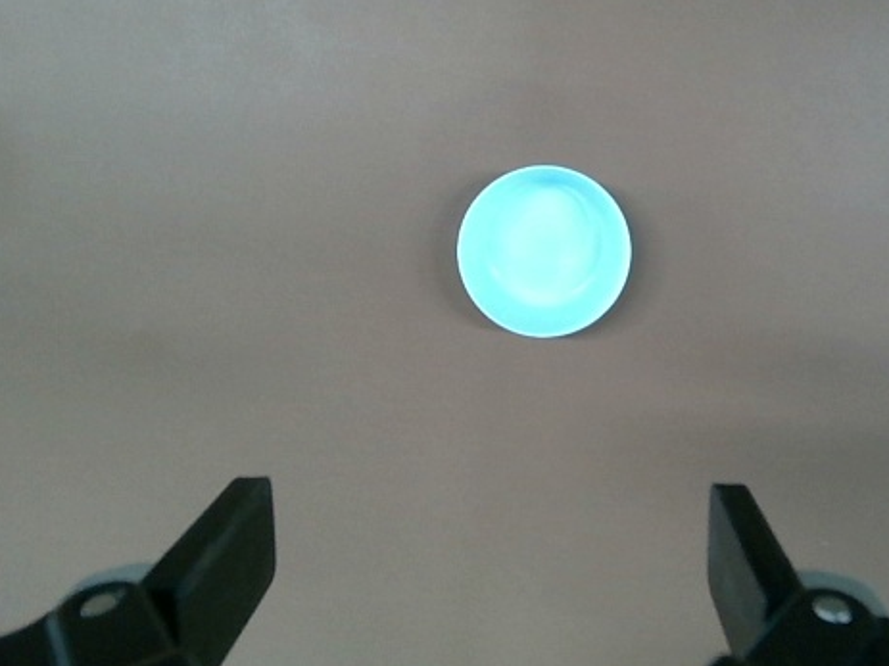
How far would the fingers have to move in a straight line to touch the light blue bowl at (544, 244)?
394 mm
